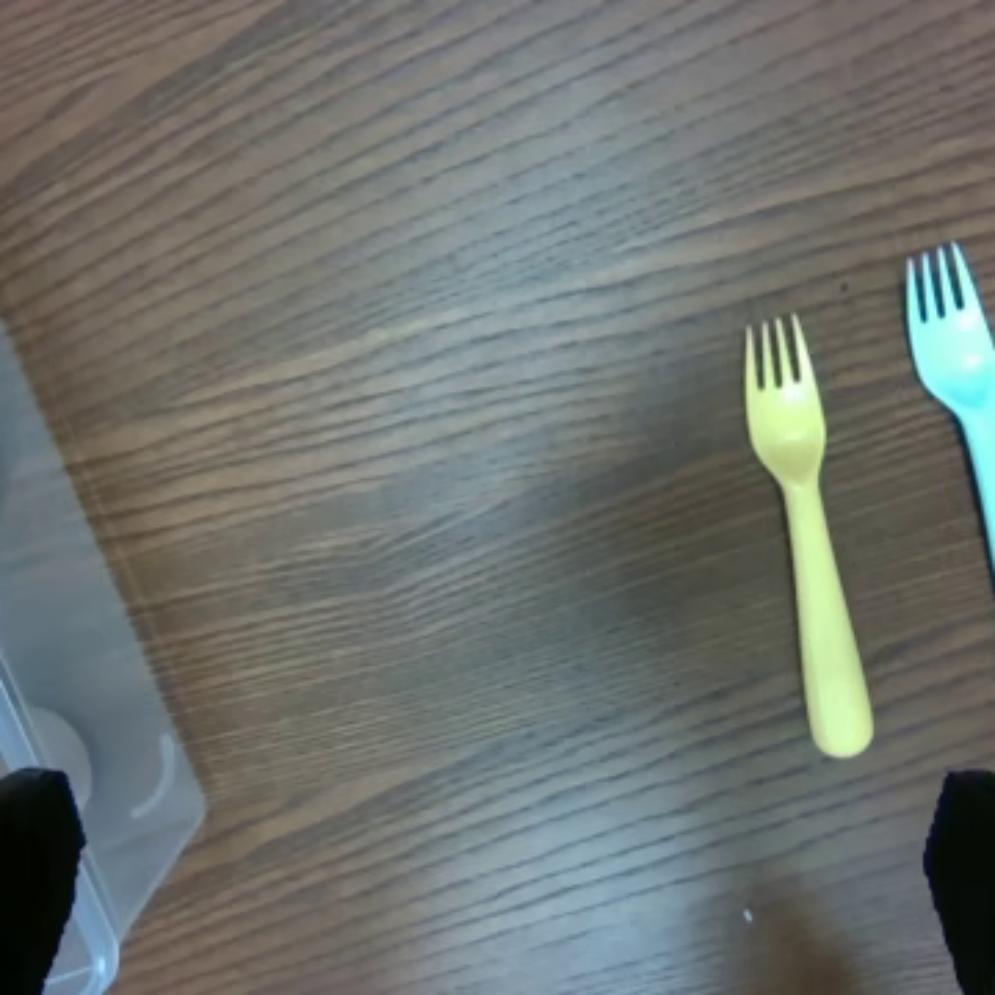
Input: Which appears later when sweeping across the photo from right to left, the yellow fork seen at (783,402) or the pale blue fork seen at (949,327)?
Output: the yellow fork
Input: From the camera's angle, does the pale blue fork seen at (949,327) head right if it's pushed at the yellow fork seen at (783,402)?
Output: no
